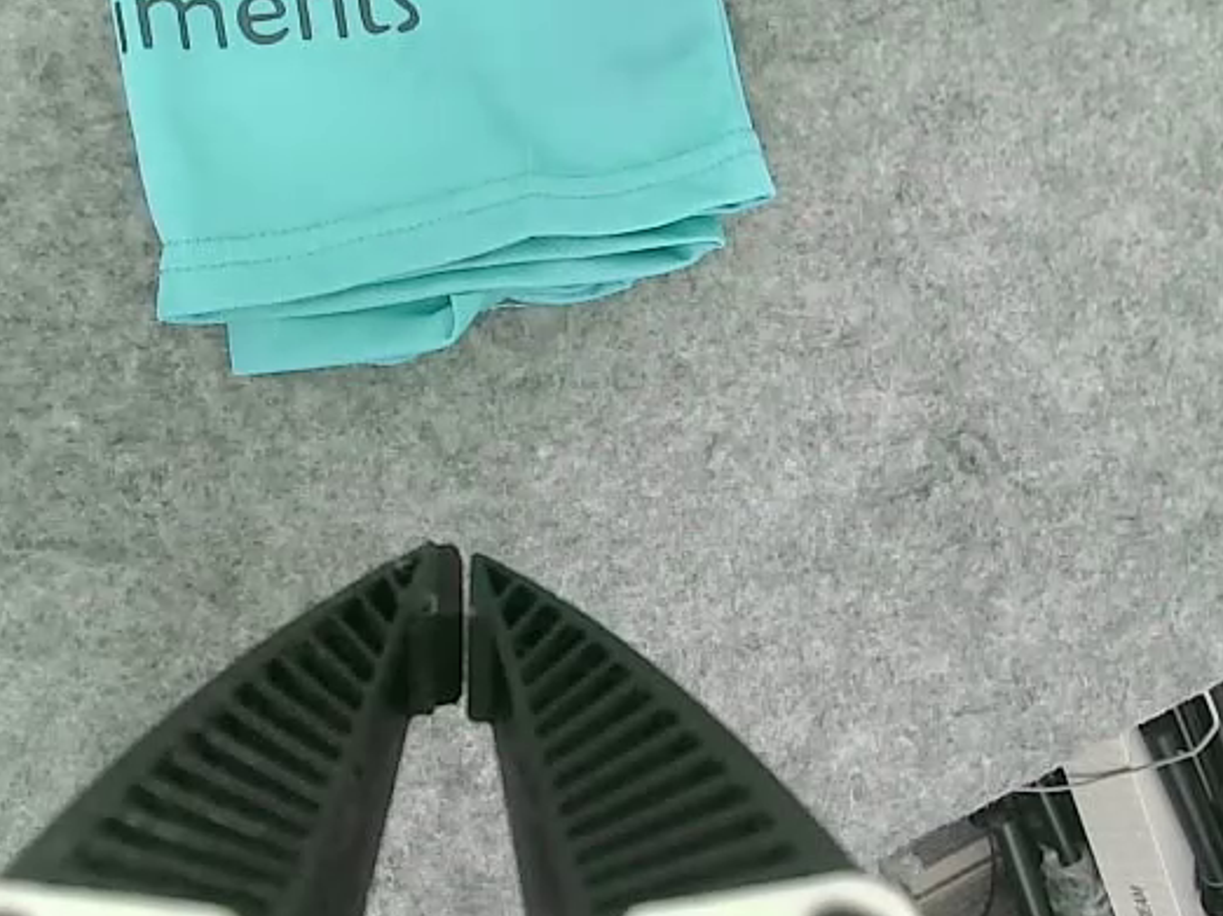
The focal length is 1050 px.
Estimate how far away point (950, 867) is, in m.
1.228
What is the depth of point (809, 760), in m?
0.313
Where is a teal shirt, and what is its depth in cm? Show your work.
Location: (425, 76)
Edges: (132, 120), (729, 26)
Apparent size = sqrt((729 - 132)^2 + (120 - 26)^2) = 604 px
Actual size: about 14.6 cm
Depth = focal length * actual size / apparent size = 1050 * 14.6 / 604 = 25.4 cm
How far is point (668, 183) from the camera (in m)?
0.260
